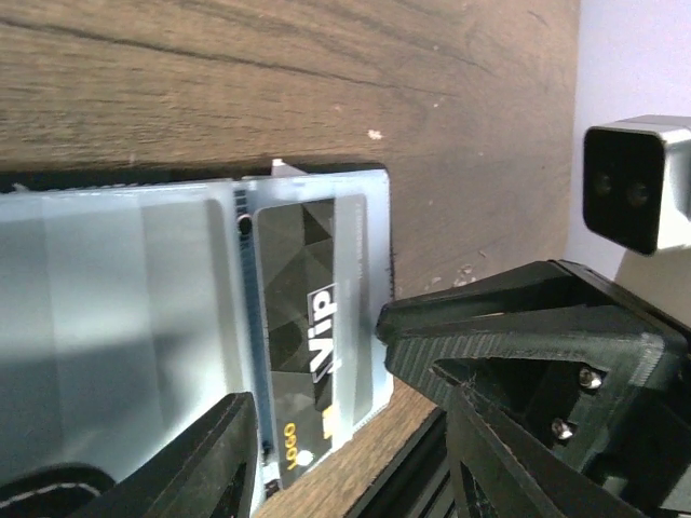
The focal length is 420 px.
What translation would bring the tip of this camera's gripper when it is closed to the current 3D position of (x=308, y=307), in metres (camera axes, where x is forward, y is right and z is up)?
(0.034, -0.013, 0.021)

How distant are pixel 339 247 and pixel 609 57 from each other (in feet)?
1.901

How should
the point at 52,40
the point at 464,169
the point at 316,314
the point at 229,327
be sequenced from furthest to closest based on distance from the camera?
the point at 464,169 → the point at 316,314 → the point at 229,327 → the point at 52,40

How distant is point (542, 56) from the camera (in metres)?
0.382

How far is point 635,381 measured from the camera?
0.129m

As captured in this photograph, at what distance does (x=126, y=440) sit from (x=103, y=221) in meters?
0.045

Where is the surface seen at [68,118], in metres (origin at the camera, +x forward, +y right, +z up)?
(0.084, -0.056, 0.029)

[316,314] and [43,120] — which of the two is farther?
[316,314]

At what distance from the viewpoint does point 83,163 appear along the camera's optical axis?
87 millimetres

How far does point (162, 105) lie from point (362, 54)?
89 mm

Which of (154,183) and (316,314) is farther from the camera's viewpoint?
(316,314)

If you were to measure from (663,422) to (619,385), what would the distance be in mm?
16

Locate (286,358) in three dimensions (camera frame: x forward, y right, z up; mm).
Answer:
(123, -18, -28)

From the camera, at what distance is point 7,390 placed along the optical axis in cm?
6.9

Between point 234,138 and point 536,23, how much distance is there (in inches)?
13.70

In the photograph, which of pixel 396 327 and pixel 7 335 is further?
pixel 396 327

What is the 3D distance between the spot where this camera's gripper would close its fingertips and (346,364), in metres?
0.055

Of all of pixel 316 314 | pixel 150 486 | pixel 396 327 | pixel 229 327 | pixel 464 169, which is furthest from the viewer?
pixel 464 169

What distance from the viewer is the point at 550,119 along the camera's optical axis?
1.392 feet

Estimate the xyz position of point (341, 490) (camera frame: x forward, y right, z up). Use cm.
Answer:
(17.7, -0.3, -9.6)

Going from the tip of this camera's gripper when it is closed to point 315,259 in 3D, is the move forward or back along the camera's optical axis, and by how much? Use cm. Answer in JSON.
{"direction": "forward", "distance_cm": 3.5}

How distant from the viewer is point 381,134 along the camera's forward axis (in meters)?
0.177

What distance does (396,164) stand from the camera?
0.190 metres

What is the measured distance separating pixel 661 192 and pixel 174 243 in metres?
0.143

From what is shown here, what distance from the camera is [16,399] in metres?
0.070

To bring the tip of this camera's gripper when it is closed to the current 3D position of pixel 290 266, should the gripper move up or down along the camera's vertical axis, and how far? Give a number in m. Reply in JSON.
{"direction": "up", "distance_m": 0.034}

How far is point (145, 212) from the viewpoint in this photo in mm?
87
